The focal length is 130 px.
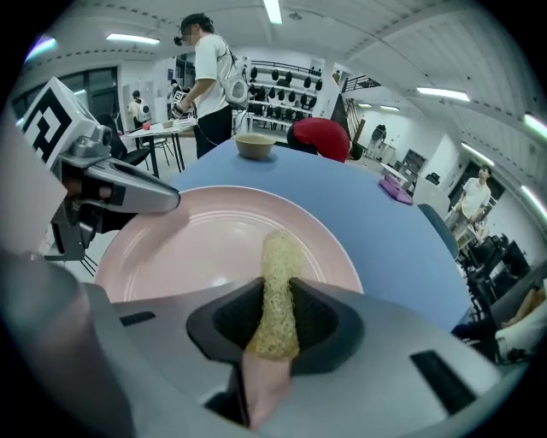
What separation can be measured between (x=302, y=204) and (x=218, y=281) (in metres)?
0.17

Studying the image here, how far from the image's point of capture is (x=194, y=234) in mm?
138

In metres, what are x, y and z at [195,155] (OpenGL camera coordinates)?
(-1.520, 1.110, -2.006)

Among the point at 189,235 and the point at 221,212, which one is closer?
the point at 189,235

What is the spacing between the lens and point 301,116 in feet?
9.06

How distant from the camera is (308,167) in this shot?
0.35 metres

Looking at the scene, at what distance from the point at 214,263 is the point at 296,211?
4.37 inches

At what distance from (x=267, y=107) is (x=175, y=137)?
110.22 inches

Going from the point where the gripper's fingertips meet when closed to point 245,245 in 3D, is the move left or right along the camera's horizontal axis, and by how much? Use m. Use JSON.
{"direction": "left", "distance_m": 0.030}

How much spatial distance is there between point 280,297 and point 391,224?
0.30m

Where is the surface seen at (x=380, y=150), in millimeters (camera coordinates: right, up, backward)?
(3518, 2239, -3427)

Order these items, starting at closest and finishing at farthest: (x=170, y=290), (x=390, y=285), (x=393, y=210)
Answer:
(x=170, y=290) < (x=390, y=285) < (x=393, y=210)

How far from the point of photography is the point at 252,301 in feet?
0.27

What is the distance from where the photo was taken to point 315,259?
13.3 cm

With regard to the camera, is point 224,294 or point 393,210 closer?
point 224,294

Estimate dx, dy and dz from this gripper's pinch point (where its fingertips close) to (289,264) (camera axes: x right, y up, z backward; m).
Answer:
(0.017, 0.010, -0.001)

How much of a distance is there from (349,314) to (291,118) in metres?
3.76

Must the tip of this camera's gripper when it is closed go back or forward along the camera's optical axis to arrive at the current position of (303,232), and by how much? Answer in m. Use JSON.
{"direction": "forward", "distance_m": 0.044}

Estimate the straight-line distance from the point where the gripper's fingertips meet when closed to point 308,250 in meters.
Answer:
0.06

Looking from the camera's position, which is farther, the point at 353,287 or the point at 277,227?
the point at 277,227

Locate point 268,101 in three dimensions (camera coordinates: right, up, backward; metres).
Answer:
(-0.223, 2.797, -2.539)

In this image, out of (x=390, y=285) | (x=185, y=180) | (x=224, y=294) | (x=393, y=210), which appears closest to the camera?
(x=224, y=294)

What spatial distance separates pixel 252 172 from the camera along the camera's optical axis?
0.905ft

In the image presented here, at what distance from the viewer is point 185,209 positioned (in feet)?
0.47

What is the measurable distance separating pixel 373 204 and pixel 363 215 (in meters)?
0.09

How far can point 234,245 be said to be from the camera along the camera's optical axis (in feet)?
0.47

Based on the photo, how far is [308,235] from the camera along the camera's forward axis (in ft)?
0.48
